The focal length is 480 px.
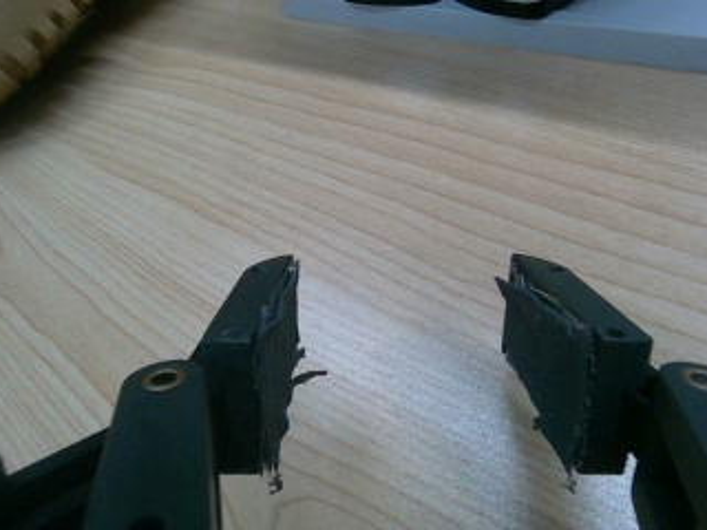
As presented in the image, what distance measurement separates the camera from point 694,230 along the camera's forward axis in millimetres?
129

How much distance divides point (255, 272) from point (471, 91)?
13.4 cm

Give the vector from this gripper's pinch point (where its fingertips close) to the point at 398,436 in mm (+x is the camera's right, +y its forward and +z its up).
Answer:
(0, 4, -35)

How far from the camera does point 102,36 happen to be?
31.2 centimetres

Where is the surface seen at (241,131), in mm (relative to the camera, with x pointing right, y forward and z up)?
(-48, 209, 58)

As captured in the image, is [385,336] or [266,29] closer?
[385,336]

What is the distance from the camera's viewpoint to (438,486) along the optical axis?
0.107 m

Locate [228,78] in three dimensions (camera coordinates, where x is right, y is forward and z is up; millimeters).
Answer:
(-62, 239, 93)

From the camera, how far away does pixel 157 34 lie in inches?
11.52

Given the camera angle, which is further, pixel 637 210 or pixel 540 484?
pixel 637 210

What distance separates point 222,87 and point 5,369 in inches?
6.00

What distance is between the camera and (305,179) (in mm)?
180

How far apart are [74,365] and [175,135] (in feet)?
0.370

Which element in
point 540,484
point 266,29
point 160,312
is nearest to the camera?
point 540,484

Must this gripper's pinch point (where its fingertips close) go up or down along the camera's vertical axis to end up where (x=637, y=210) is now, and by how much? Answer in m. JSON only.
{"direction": "up", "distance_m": 0.022}

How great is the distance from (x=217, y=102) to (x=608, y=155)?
0.559ft

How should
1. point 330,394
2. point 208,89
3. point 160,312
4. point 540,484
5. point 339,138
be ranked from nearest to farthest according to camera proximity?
point 540,484
point 330,394
point 160,312
point 339,138
point 208,89

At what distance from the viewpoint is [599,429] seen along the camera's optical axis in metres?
0.071

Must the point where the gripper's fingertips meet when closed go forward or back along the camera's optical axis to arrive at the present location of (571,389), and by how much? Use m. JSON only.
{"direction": "back", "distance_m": 0.038}

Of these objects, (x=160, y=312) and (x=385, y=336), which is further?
(x=160, y=312)

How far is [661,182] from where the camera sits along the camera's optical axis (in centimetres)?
14.1

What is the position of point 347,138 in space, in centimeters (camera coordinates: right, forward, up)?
(-0.2, 18.8, 5.0)

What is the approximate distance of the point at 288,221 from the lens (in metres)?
0.169

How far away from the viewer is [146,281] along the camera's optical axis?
16.9 centimetres

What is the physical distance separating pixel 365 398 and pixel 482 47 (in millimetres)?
158

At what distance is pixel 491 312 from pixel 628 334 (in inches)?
2.44

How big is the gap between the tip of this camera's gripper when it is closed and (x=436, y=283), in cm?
3.0
